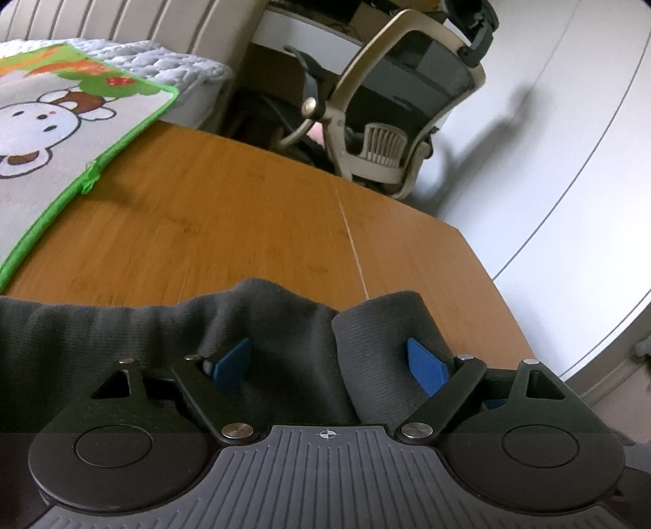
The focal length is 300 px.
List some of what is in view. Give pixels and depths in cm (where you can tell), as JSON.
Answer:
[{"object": "cartoon-print mat", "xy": [53, 134]}, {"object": "wooden table", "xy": [228, 228], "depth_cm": 24.4}, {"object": "dark grey garment", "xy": [134, 338], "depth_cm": 12.6}]

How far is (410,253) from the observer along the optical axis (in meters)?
0.36

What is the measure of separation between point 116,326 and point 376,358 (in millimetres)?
130

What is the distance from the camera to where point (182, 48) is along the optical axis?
814 millimetres

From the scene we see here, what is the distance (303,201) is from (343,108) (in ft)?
1.70

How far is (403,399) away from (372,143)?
0.82 metres

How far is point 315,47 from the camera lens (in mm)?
971

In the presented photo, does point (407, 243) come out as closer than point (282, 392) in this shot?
No

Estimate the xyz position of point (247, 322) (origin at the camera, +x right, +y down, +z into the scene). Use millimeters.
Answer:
(-41, 28, 154)

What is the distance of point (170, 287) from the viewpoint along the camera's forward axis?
17.8 cm

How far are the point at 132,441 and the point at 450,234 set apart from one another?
513mm

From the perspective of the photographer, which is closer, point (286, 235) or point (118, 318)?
point (118, 318)

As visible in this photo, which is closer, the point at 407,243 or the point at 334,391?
the point at 334,391

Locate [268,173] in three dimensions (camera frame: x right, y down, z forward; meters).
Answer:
(-0.069, -0.114, 0.347)

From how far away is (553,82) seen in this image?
26.25 inches

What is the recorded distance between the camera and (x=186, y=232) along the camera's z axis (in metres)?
0.22

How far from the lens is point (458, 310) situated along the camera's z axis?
0.32 m

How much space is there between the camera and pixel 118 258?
171 mm
